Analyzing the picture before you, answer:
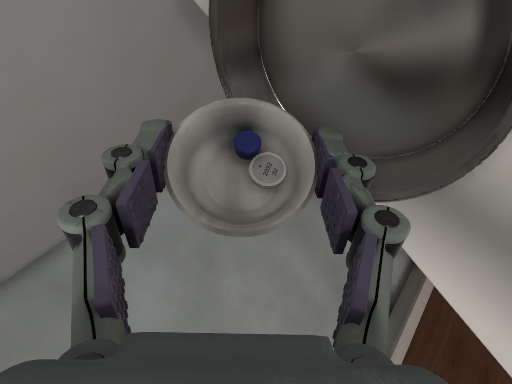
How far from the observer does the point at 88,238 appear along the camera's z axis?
84 mm

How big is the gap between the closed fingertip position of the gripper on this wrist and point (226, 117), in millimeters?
28

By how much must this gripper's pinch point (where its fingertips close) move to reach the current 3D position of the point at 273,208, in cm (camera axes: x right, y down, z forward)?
(1.5, 2.3, 0.6)

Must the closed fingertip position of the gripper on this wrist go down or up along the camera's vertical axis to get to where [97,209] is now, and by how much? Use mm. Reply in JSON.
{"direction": "down", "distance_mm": 20}

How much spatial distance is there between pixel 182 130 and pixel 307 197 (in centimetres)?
6.5

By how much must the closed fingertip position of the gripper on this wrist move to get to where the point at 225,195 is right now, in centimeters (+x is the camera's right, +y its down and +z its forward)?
(-0.9, 1.7, 1.0)

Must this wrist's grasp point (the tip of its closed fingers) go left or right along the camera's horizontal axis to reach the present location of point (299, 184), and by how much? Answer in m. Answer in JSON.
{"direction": "right", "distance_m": 0.027}

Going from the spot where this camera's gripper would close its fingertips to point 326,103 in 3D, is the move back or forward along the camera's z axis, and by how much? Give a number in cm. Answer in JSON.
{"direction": "forward", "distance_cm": 4.6}

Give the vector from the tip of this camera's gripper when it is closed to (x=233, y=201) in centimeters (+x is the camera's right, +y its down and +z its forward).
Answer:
(-0.4, 2.0, 0.9)

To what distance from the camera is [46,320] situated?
0.734 meters

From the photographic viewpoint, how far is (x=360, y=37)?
0.492ft

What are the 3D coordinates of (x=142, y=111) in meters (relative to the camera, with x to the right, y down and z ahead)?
(-0.185, -0.131, 0.491)

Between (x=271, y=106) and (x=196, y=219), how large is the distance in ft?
0.216

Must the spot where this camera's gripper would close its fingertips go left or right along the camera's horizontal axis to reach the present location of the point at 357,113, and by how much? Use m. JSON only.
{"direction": "right", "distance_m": 0.066}

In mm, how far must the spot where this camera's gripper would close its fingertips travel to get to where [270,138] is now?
27

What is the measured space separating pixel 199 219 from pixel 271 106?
0.065 m

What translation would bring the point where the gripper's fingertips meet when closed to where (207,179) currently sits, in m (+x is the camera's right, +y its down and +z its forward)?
(-0.018, 0.009, 0.012)

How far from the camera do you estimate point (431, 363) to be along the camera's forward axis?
3.536 ft

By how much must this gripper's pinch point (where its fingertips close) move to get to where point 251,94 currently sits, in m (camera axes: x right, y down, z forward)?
(0.004, -0.049, 0.060)

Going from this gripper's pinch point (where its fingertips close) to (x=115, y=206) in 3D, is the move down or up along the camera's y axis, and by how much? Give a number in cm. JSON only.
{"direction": "down", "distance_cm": 2.0}
